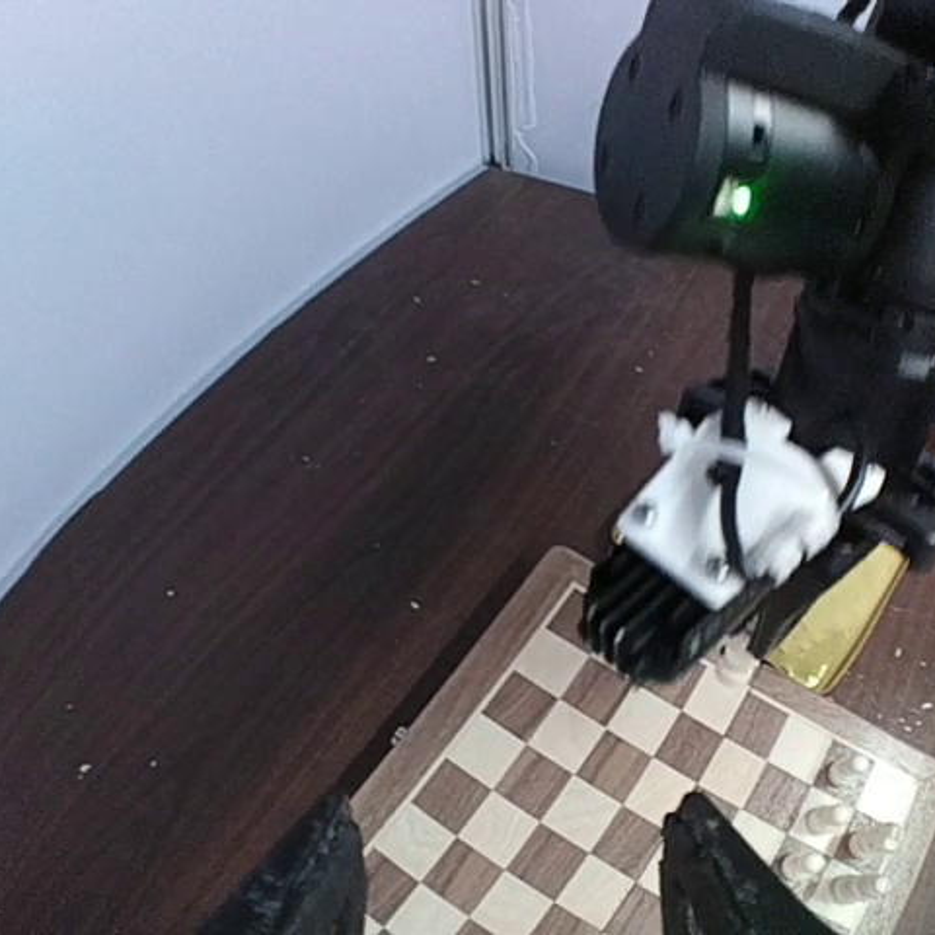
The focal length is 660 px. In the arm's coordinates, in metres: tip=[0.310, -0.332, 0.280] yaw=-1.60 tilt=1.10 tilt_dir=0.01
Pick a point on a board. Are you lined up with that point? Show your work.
Board: at (513, 813)
Where the gripper would land if it went straight down: (543, 899)
Offset right in the image ≈ -0.015 m
Offset up in the image ≈ 0.046 m
Image right, in the arm's axes = (cos(yaw), sin(yaw)) = (cos(-1.60), sin(-1.60)) = (-0.029, -1.000)
Image up, in the arm's axes = (-sin(yaw), cos(yaw)) = (1.000, -0.029)
Move = offset right × image right + offset up × image up = -0.015 × (-0.029, -1.000) + 0.046 × (1.000, -0.029) = (0.046, 0.014) m
Target = tip + move = (0.310, -0.332) + (0.046, 0.014) = (0.356, -0.318) m
Distance to move = √(0.046² + 0.014²) = 0.048 m
Lined up (within 0.02 m)? 0.048 ≥ 0.02, so no
